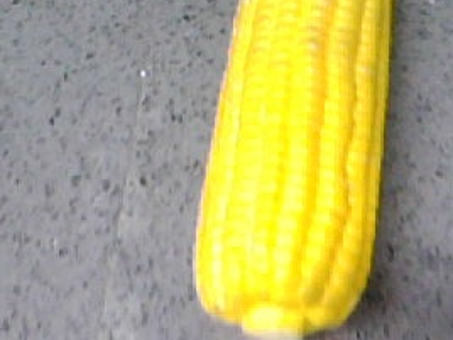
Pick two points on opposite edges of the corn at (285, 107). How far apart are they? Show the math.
True size ≈ 4.8 cm
Edge pixels: (220, 99), (383, 119)
Apparent size = √((383 − 220)² + (119 − 99)²) = 164 px
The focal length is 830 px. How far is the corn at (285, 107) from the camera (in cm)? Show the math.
Depth = focal length × true size / apparent size = 830 × 4.8 / 164 = 24.3 cm
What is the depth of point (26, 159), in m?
0.277
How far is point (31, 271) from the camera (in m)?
0.267
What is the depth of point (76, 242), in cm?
26.9
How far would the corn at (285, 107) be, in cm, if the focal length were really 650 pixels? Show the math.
Depth = focal length × true size / apparent size = 650 × 4.8 / 164 = 19.0 cm
